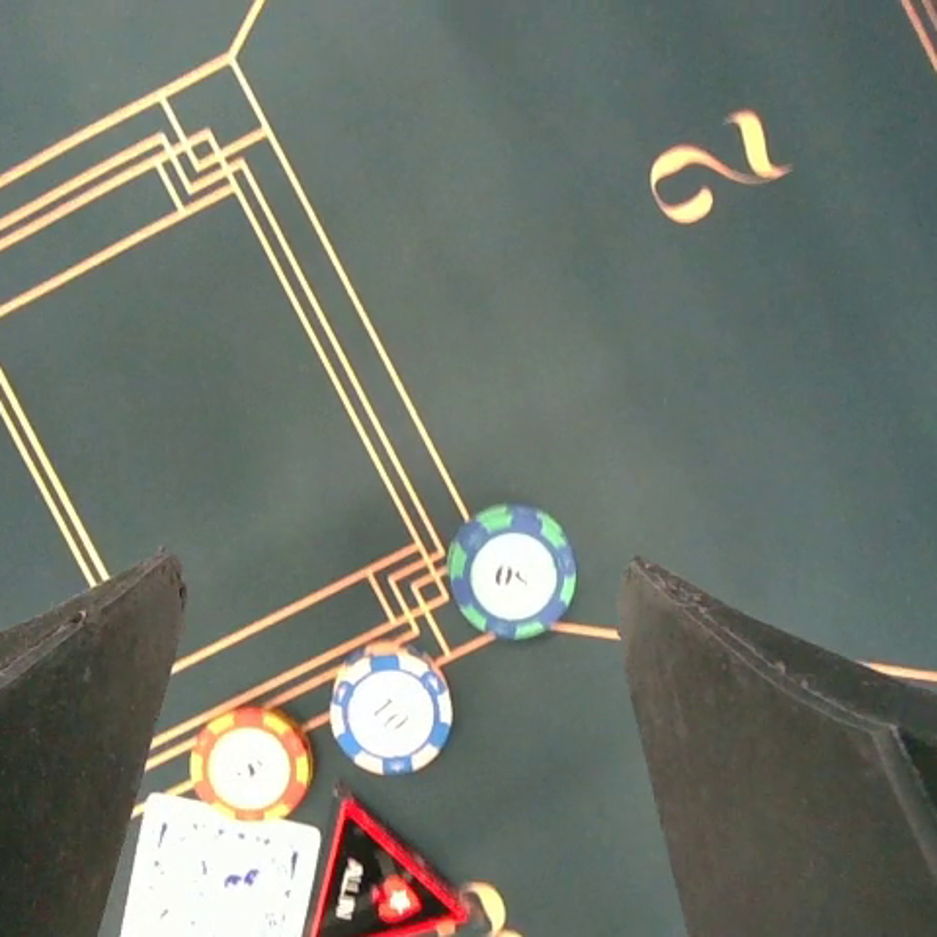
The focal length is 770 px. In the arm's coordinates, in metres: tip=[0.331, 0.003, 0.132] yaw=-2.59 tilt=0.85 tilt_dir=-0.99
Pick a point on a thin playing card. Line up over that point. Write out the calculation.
Thin playing card: pixel (213, 877)
Where the gripper would land: (409, 528)
Gap right in the picture ≈ -0.070 m
Gap up in the picture ≈ -0.126 m
Picture right, in the arm's axes = (cos(yaw), sin(yaw)) = (cos(-2.59), sin(-2.59)) = (-0.852, -0.524)
Picture up, in the arm's axes = (-sin(yaw), cos(yaw)) = (0.524, -0.852)
Move = gap right × picture right + gap up × picture up = -0.070 × (-0.852, -0.524) + (-0.126) × (0.524, -0.852) = (-0.006, 0.144) m
Target = tip + move = (0.331, 0.003) + (-0.006, 0.144) = (0.325, 0.147) m
Length of the move = √((-0.006)² + 0.144²) = 0.144 m
Lined up before the move (within 0.02 m)? 0.144 ≥ 0.02, so no
